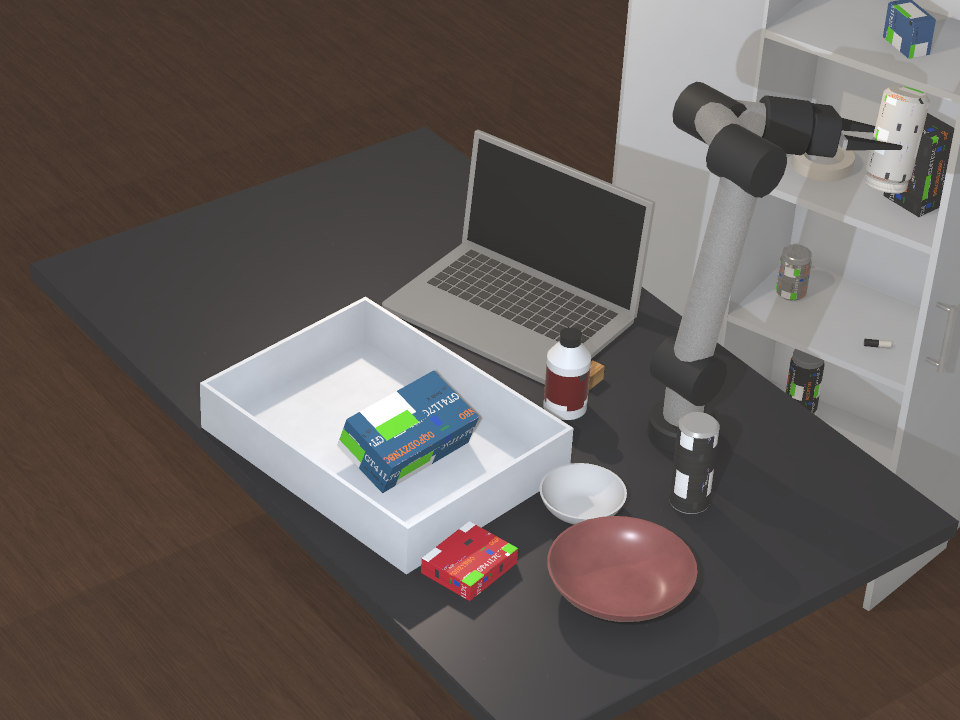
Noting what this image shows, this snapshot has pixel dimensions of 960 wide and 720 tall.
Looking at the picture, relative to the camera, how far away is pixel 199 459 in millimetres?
4497

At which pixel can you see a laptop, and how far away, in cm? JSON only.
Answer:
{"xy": [533, 261], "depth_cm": 342.4}

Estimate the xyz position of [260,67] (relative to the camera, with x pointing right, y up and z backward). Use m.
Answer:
(-0.542, 0.722, -5.727)

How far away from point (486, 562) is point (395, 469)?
19.3cm

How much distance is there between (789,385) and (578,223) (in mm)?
1372

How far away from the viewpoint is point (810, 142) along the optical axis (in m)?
3.133

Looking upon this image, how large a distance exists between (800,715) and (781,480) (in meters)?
1.037

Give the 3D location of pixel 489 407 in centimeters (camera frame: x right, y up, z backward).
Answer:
(1.3, -6.4, -314.4)

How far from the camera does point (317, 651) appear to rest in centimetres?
408.4

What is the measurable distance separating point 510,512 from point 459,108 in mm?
2721

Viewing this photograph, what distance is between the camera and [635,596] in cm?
288.8

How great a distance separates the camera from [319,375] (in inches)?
127.01

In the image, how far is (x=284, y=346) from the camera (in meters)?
3.168

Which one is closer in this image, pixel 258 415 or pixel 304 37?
pixel 258 415

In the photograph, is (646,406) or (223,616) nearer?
(646,406)

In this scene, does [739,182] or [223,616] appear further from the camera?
[223,616]

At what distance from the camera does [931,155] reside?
407.0cm

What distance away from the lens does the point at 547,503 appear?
2.979 metres

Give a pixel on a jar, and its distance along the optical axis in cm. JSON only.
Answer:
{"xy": [898, 130], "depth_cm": 314.4}
